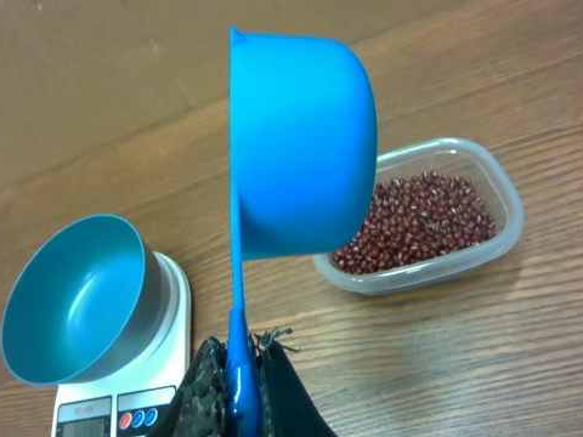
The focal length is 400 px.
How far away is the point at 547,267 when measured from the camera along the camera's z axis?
1.128 ft

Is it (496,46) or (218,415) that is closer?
(218,415)

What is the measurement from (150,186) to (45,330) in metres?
0.239

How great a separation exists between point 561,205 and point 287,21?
1.286ft

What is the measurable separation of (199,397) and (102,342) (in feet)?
1.282

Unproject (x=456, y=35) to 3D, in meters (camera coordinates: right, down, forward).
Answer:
(0.208, -0.233, 0.520)

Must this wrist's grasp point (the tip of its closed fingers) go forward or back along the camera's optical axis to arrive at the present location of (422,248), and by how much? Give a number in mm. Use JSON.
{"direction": "forward", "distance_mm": 235}

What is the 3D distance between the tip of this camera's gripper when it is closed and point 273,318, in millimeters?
302

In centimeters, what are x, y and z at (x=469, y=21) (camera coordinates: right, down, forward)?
(22.8, -25.5, 52.7)

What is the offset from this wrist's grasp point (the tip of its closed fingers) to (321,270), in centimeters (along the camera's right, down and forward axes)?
(3.3, 0.7, 23.0)

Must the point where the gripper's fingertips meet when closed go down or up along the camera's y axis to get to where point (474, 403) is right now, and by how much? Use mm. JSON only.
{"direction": "down", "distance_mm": 104}

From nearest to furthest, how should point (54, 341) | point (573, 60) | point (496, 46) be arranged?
point (54, 341) → point (573, 60) → point (496, 46)

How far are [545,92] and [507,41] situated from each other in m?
0.096

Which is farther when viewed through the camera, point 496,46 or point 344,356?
point 496,46

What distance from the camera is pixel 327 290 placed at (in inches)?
15.32

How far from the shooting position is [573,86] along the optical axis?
16.84 inches

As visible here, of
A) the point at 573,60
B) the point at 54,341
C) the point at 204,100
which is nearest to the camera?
the point at 54,341

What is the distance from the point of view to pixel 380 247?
34.0 cm

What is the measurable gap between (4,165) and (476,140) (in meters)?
0.729

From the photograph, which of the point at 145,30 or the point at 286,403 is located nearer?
the point at 286,403

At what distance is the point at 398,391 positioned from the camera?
1.067 ft

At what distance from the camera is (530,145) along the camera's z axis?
40.7 cm

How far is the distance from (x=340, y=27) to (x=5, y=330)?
54.9 centimetres

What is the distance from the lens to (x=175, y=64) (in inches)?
21.85

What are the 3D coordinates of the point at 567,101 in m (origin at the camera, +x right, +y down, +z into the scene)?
(0.276, -0.118, 0.421)

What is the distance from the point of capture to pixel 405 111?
1.574 feet

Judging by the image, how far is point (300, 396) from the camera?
0.066 meters
